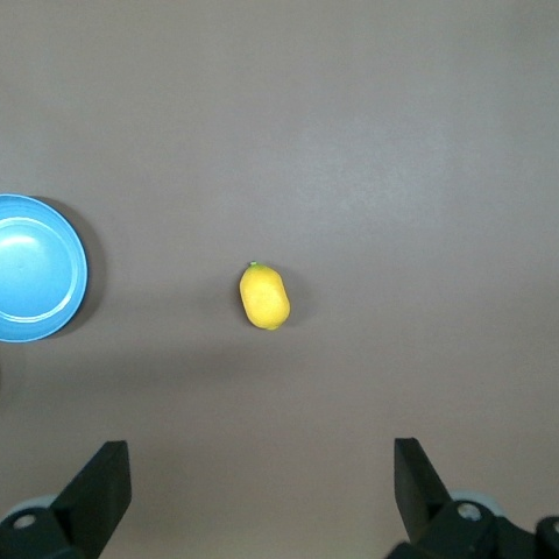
Edge to edge, how wide is the lemon?
~5.5 cm
Longest side of the lemon — how long?
~9.2 cm
What depth would a depth sensor at the camera report for the blue plate at x=12, y=268?
~60.7 cm
